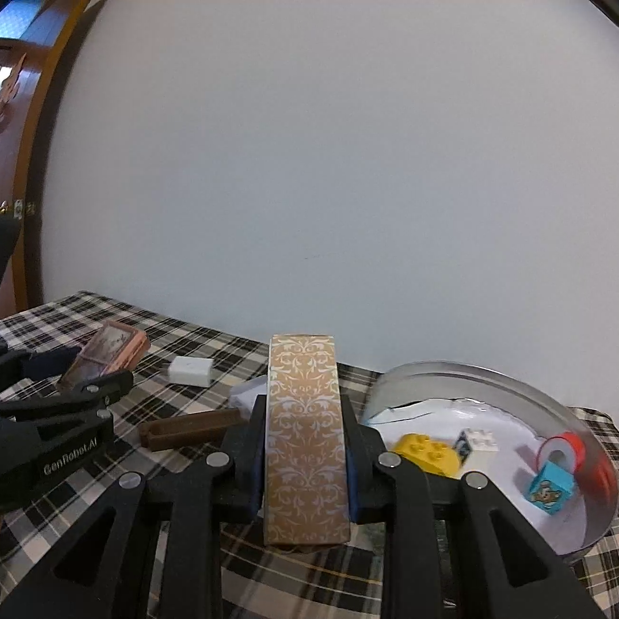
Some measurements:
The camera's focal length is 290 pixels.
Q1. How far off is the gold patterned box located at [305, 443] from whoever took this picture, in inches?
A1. 3.5 inches.

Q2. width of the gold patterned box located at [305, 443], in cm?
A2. 2.5 centimetres.

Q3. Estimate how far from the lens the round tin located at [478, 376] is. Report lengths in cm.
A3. 30.3 centimetres.

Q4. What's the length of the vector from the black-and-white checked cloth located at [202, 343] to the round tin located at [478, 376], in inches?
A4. 14.9 inches.

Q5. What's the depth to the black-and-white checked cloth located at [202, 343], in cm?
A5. 41.6 centimetres.

